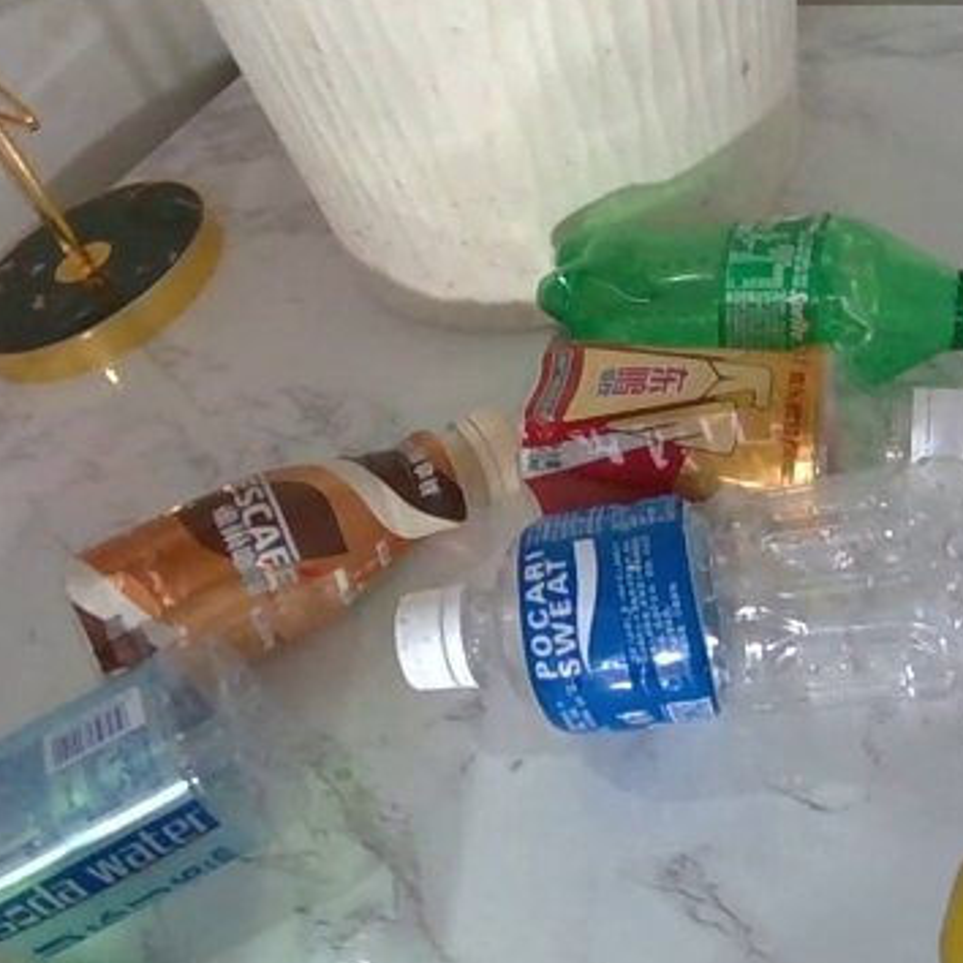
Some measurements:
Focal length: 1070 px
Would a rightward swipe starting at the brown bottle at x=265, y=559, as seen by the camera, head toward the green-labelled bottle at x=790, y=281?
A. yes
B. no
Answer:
A. yes
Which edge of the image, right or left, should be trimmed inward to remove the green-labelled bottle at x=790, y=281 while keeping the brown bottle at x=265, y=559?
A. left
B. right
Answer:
B. right
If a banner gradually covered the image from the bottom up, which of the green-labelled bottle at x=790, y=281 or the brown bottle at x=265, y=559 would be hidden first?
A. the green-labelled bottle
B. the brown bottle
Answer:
B. the brown bottle
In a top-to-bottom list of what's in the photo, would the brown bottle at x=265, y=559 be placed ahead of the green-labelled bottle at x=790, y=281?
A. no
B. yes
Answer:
A. no
